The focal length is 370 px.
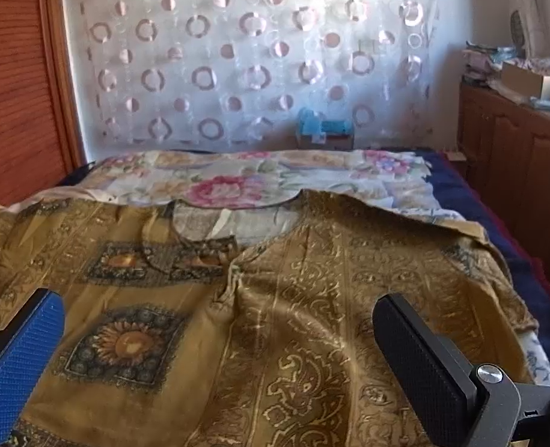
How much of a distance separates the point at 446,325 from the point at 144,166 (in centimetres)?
134.4

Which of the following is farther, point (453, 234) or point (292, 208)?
point (292, 208)

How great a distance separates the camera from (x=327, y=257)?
39.7 centimetres

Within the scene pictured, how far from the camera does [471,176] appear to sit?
1.964m

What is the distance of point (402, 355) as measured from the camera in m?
0.091

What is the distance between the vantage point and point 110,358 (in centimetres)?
26.8

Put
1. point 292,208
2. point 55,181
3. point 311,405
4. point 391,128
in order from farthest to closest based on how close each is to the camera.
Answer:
1. point 391,128
2. point 55,181
3. point 292,208
4. point 311,405

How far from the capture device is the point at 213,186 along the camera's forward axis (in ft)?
4.201

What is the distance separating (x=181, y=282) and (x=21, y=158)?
1.016 metres

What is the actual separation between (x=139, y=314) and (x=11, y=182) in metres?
0.981

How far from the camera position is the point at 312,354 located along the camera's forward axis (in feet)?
0.873

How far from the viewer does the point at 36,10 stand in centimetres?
96.4

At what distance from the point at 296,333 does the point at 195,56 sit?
2004 mm

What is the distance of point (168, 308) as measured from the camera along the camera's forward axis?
0.324 metres

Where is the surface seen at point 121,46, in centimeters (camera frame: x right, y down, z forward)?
(-89.7, -105.5, 189.2)

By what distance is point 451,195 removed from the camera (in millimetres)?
1131

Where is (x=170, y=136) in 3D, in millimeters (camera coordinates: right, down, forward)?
(-636, -534, 2160)

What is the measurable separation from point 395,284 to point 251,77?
6.196ft

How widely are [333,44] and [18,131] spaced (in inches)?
65.38

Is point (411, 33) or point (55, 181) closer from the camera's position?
point (55, 181)

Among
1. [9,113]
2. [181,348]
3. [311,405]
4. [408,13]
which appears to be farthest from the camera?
[408,13]

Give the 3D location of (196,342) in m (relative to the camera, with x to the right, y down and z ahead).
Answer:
(-0.061, 0.099, 0.288)
